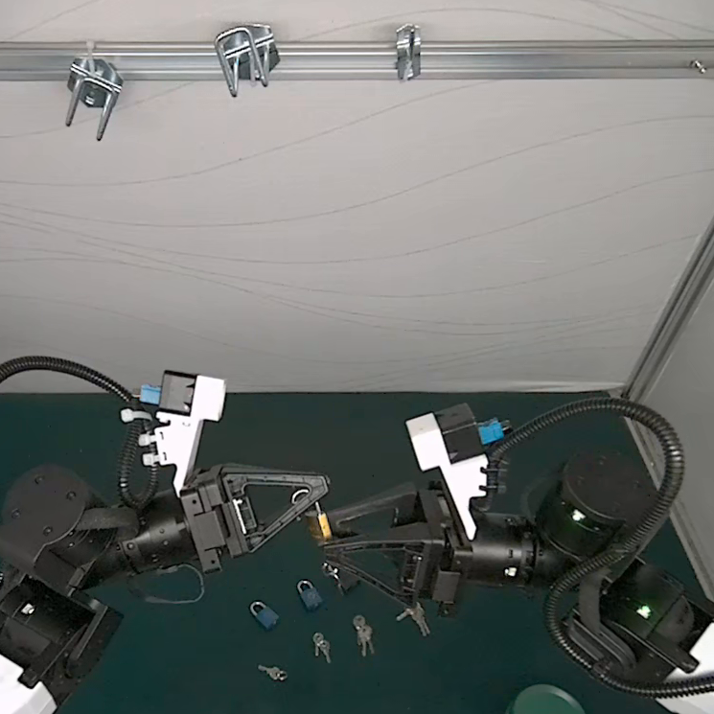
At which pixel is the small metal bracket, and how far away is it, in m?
(407, 57), 0.799 m
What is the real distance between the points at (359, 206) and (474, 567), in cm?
65.4
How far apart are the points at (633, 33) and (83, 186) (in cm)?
71.2
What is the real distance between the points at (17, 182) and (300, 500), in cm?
72.3
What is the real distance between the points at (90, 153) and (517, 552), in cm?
76.3
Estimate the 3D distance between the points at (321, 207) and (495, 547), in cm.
64.8
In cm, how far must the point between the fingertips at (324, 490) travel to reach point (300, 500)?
2.0
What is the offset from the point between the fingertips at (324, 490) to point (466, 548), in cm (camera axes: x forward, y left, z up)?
-4.2, -9.7, -4.0
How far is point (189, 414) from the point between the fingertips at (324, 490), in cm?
11.8
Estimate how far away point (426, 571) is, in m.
0.505
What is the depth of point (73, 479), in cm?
46.3
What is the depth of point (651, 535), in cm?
45.1
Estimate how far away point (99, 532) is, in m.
0.466
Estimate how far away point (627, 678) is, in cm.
49.2
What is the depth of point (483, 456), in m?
0.494
